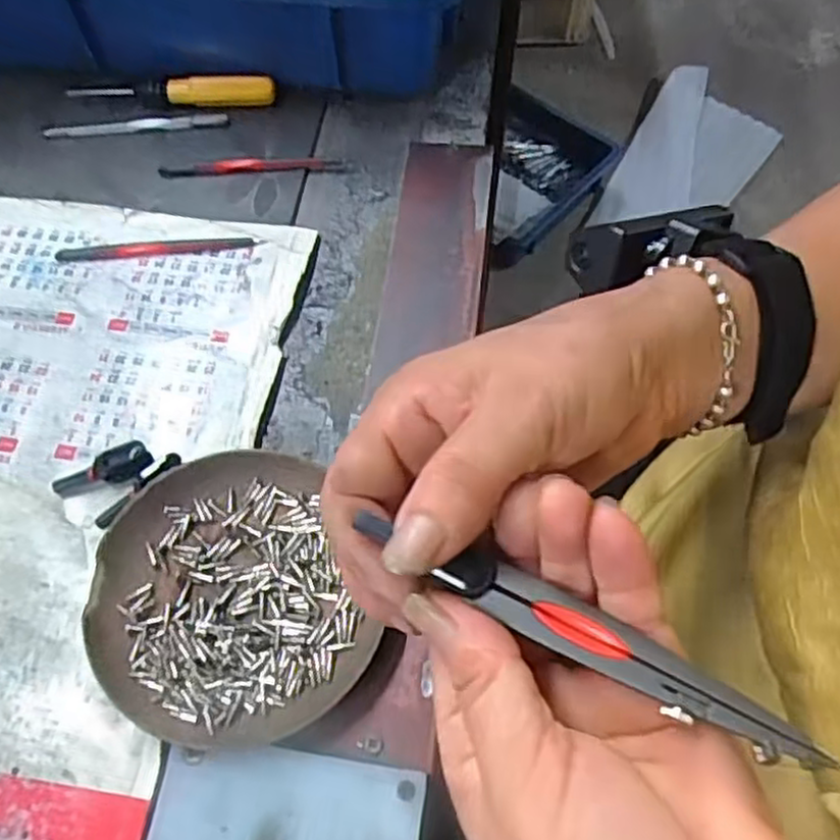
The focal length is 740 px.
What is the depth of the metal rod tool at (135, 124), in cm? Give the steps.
Opposite edges: (41, 133), (229, 119)
Real size across the line of sight ~ 11.2 cm
Size in pixels = sqrt((229 - 41)**2 + (133 - 119)**2) = 189 px
Depth = focal length * real size / size in pixels = 740 * 11.2 / 189 = 43.9 cm
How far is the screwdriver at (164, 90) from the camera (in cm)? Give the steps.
Opposite edges: (66, 92), (276, 92)
Real size across the line of sight ~ 12.7 cm
Size in pixels = 276 - 66 = 210 px
Depth = focal length * real size / size in pixels = 740 * 12.7 / 210 = 44.8 cm
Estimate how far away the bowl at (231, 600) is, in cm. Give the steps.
Opposite edges: (81, 627), (382, 627)
Real size across the line of sight ~ 12.2 cm
Size in pixels = 382 - 81 = 301 px
Depth = focal length * real size / size in pixels = 740 * 12.2 / 301 = 30.0 cm
